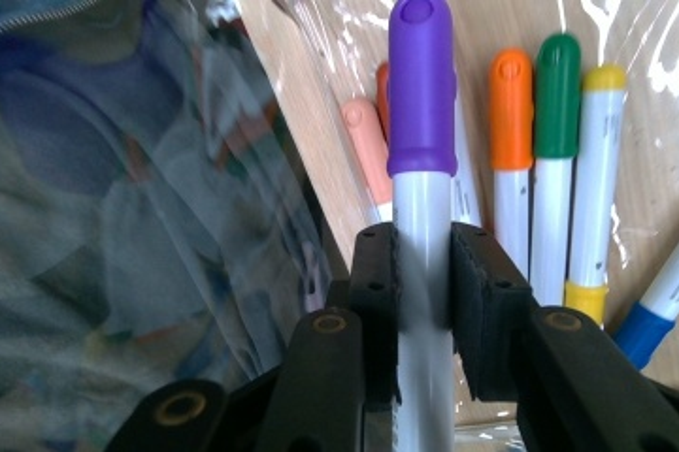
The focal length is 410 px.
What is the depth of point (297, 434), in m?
0.05
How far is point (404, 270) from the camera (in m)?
0.10
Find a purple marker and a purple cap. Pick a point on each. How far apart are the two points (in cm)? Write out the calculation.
Purple marker: pixel (421, 164), depth ≈ 10.4 cm
Purple cap: pixel (421, 89), depth ≈ 10.5 cm
Gap in the image plane ≈ 2.0 cm
Depth gap = 10.5 - 10.4 = 0.1 cm
Straight-line distance = √(gap in the image plane² + depth gap²) = √(2.0² + 0.1²) = 2.0 cm
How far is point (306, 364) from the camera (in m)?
0.06
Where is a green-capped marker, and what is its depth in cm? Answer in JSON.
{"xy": [557, 80], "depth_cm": 15.5}
